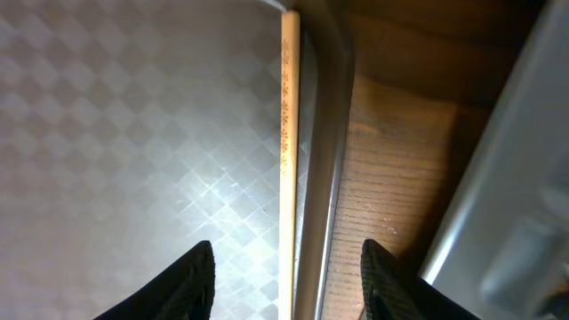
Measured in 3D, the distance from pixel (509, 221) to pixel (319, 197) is 7.8cm.
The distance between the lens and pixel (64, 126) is 14.7cm.
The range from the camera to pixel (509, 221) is 8.9cm.
